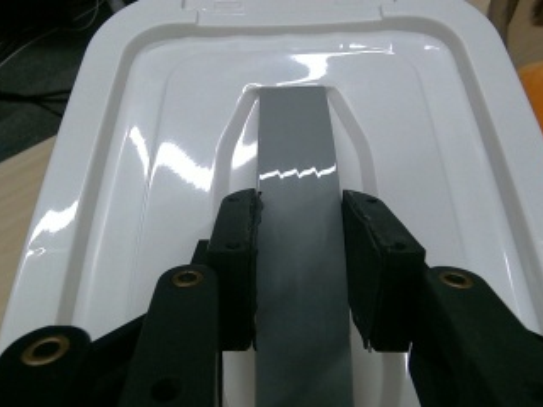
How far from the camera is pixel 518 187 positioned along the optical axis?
105mm

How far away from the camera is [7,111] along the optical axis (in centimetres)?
142.7

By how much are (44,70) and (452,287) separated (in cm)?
187.2

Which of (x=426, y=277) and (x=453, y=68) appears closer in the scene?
(x=426, y=277)

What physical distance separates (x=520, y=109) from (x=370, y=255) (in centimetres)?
8.8

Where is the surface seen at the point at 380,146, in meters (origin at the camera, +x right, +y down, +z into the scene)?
(0.036, -0.019, 0.121)

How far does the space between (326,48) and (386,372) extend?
11.8cm

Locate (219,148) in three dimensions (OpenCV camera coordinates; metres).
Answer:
(-0.017, -0.018, 0.119)

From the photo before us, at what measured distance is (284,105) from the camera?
0.12 m

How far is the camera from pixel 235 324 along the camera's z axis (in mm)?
77

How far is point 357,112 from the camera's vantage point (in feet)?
0.42

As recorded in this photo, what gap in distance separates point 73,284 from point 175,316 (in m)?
0.05

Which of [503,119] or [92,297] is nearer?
[92,297]

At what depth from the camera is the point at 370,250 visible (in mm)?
78

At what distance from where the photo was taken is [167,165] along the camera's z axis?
0.383 ft

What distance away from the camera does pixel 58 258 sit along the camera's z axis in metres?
0.10

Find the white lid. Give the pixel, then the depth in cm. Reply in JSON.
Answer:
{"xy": [163, 170], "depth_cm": 11.6}
